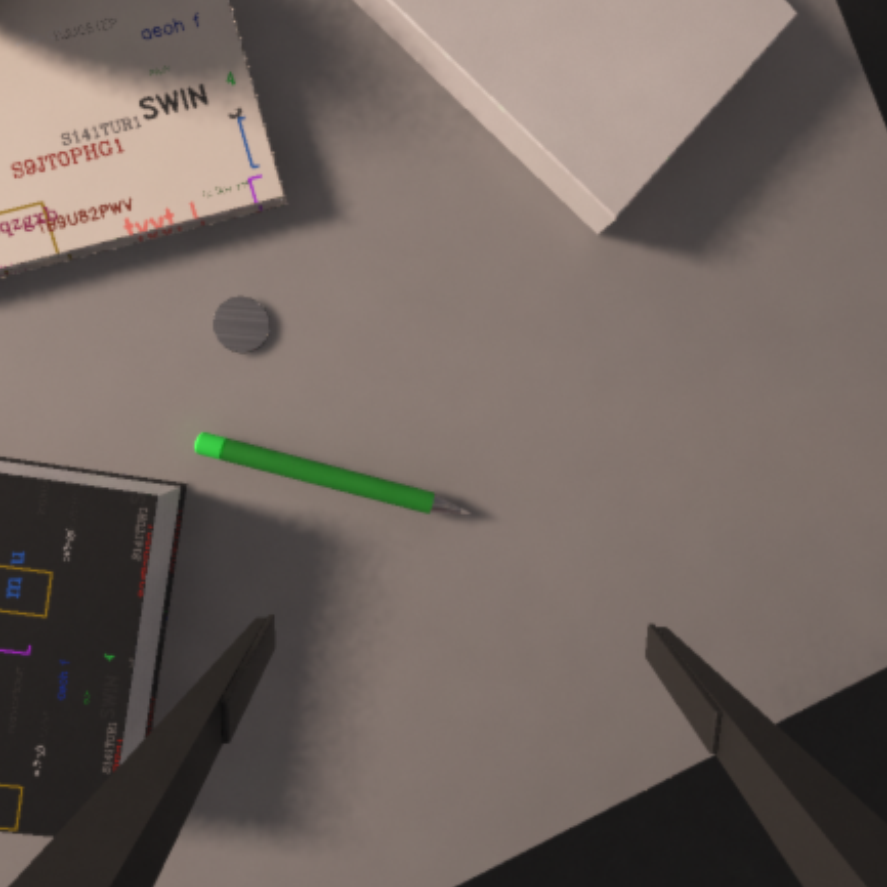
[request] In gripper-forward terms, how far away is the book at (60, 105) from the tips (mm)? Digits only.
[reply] 97
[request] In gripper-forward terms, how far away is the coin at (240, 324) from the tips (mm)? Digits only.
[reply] 99
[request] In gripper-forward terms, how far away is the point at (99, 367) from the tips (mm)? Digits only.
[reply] 96
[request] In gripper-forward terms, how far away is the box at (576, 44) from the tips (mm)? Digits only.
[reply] 101
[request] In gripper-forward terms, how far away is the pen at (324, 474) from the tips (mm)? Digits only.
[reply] 88
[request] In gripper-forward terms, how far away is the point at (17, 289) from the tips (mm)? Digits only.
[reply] 98
